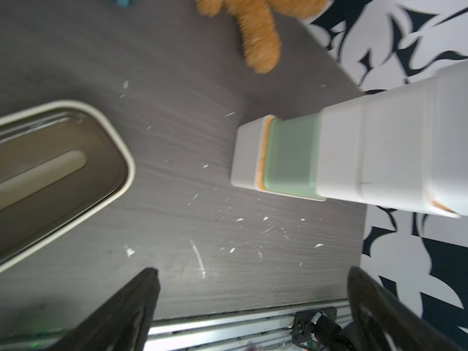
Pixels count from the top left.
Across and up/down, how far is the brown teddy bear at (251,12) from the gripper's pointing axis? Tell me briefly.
It's 0.2 in to the right and 6.6 in up.
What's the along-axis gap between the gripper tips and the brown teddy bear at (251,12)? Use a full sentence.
To be level with the brown teddy bear at (251,12), the gripper must still advance 15.4 in.
